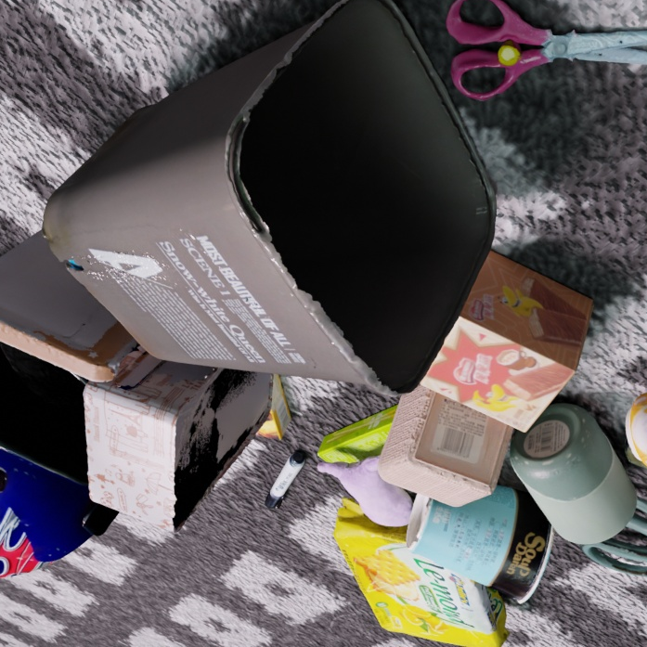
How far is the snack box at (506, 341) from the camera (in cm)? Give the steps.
Opposite edges: (546, 276), (478, 412)
Actual size ≈ 11.6 cm
Apparent size = √((546 - 478)² + (412 - 276)²) = 152 px
Focal length ≈ 850 px
Depth = focal length · actual size / apparent size = 850 · 11.6 / 152 = 64.9 cm
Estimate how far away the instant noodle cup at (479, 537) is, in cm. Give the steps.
Opposite edges: (415, 498), (548, 560)
Actual size ≈ 14.0 cm
Apparent size = √((548 - 415)² + (560 - 498)²) = 147 px
Depth = focal length · actual size / apparent size = 850 · 14.0 / 147 = 81.0 cm
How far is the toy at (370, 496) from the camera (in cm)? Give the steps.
Opposite edges: (335, 463), (403, 526)
Actual size ≈ 9.3 cm
Apparent size = √((403 - 335)² + (526 - 463)²) = 93 px
Depth = focal length · actual size / apparent size = 850 · 9.3 / 93 = 85.0 cm
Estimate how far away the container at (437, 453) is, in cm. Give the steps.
Opposite edges: (390, 429), (501, 470)
Actual size ≈ 10.0 cm
Apparent size = √((501 - 390)² + (470 - 429)²) = 118 px
Depth = focal length · actual size / apparent size = 850 · 10.0 / 118 = 72.0 cm
